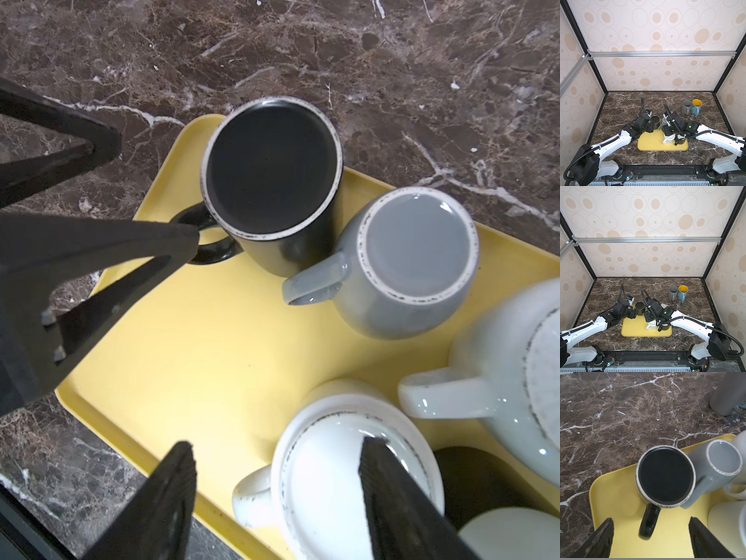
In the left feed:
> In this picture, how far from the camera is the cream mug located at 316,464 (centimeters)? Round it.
about 15 centimeters
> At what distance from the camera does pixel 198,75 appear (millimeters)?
about 310 millimeters
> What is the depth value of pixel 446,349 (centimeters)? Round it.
about 23 centimeters
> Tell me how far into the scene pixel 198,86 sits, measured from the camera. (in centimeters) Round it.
about 31 centimeters
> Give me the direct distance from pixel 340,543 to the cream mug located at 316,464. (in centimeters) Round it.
about 3 centimeters
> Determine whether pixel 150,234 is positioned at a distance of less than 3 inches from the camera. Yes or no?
no
